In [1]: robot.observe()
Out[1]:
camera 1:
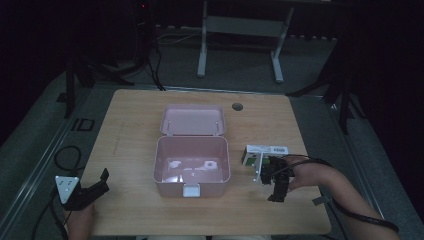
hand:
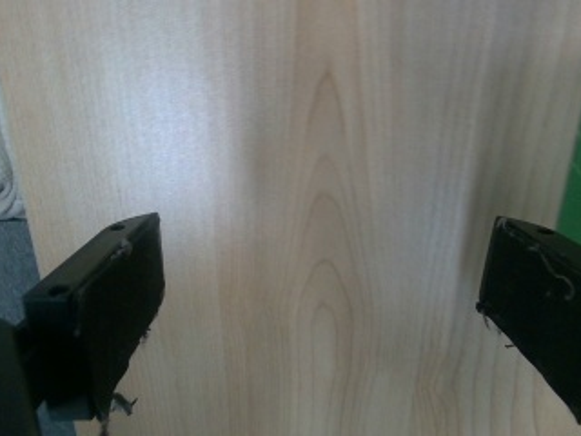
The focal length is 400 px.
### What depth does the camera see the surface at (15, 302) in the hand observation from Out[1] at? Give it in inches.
34.2

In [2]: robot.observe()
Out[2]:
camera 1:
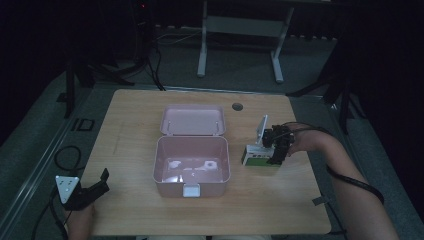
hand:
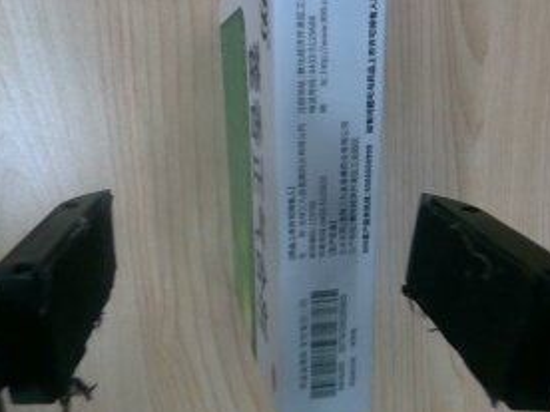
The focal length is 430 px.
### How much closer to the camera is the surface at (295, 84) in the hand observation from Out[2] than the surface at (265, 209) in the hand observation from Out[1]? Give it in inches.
2.2

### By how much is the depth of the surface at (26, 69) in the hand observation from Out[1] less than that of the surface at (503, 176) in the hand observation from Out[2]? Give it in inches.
3.7

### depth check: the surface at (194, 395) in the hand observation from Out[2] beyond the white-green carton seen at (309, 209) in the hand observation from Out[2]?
yep

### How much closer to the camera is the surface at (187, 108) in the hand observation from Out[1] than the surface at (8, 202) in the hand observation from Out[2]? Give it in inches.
1.2

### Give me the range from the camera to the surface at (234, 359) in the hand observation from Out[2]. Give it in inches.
9.3

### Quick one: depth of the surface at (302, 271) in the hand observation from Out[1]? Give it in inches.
6.8

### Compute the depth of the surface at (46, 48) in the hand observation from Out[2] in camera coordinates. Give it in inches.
6.7

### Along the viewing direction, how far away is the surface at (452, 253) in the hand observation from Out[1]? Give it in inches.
6.8

